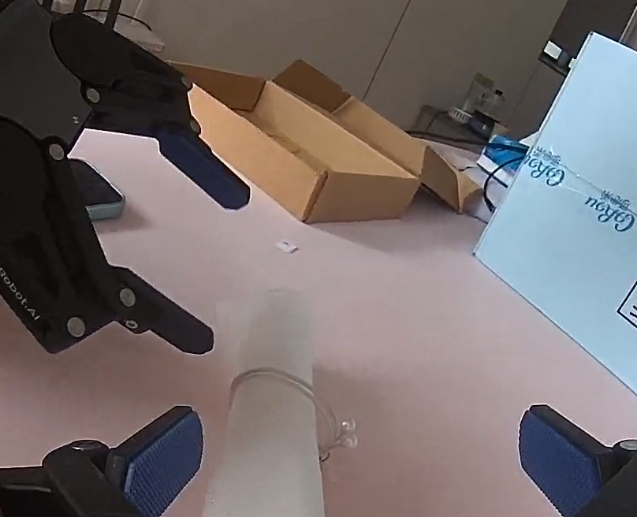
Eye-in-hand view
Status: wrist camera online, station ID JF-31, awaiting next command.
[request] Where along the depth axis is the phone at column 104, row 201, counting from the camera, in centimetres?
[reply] 38.9 centimetres
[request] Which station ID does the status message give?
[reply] The station ID is JF-31.
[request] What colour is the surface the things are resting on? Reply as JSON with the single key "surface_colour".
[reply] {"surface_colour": "pale pink"}
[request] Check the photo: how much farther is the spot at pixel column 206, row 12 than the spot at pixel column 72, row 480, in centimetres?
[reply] 165.5 centimetres
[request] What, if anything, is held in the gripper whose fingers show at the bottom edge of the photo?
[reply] Nothing, it looks empty.
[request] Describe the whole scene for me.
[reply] A pale pink surface holds an open cardboard box, a light blue box with upside-down lettering, and a whitish roll with a clear tie around it. Another black robot gripper reaches in from the left, near what looks like a phone. Two dark blue gripper pads show at the bottom corners, and there are cables and some clutter in the background.
